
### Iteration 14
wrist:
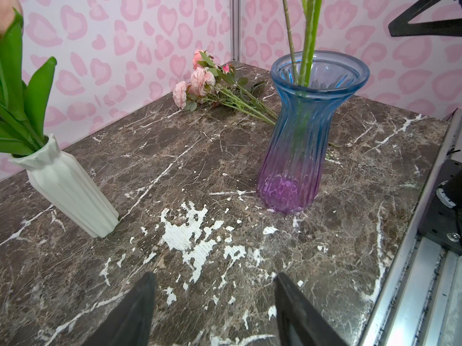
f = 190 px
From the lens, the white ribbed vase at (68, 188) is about 24.8 cm away.
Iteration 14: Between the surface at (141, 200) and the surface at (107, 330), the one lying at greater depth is the surface at (141, 200).
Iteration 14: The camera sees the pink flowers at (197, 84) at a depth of 54.1 cm.

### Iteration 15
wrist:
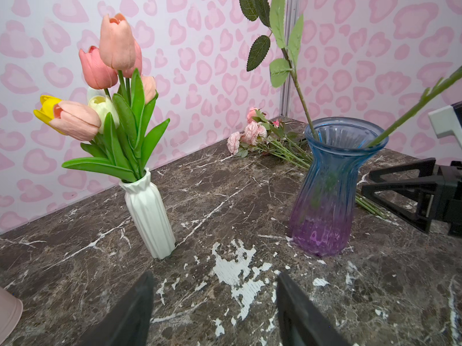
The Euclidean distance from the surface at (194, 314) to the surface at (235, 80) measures 72.5 cm.
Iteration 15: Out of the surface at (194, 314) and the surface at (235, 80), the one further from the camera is the surface at (235, 80).
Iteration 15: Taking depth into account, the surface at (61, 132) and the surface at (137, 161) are 10.7 cm apart.
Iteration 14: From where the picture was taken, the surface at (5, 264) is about 30.3 cm away.
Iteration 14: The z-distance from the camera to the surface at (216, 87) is 57.2 cm.
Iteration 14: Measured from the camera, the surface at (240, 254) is 31.6 cm away.
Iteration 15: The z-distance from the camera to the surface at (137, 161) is 28.3 cm.
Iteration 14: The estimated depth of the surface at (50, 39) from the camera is 42.2 cm.
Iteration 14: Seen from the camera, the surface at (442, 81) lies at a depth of 53.9 cm.
